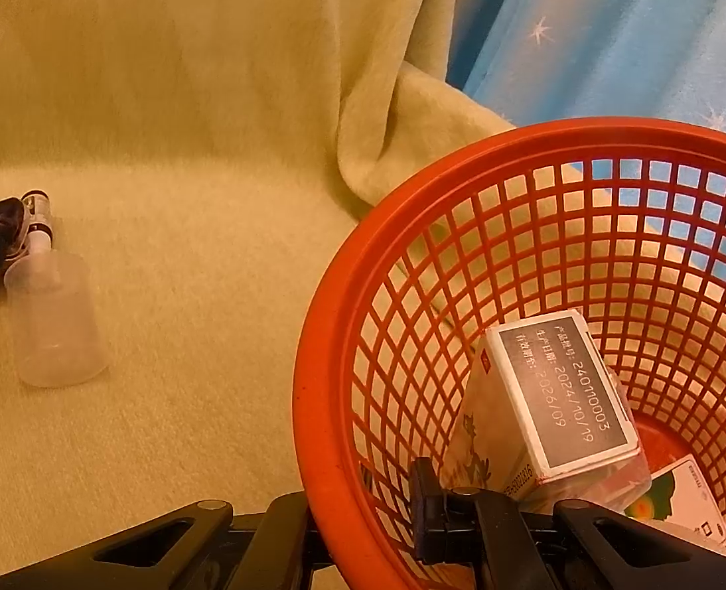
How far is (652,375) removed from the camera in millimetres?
184

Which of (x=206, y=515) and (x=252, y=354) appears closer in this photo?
(x=206, y=515)

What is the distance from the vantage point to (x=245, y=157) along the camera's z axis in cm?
44.0

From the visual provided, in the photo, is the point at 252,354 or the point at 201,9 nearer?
the point at 252,354

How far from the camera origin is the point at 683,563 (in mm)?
53

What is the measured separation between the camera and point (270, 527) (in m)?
0.076

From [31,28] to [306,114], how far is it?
0.832 ft

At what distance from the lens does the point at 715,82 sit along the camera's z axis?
306 mm

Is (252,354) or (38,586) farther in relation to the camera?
(252,354)

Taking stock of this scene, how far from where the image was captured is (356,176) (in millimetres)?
400

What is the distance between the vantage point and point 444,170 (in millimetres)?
129

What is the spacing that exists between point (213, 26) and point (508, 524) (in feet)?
1.341

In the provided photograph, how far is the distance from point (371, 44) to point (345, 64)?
0.031 m

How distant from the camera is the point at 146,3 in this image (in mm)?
304

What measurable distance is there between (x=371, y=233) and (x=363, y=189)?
284 millimetres

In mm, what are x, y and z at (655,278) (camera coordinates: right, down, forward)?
(110, -9, 165)

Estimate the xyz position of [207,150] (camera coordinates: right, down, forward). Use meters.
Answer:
(-0.139, -0.131, 0.417)
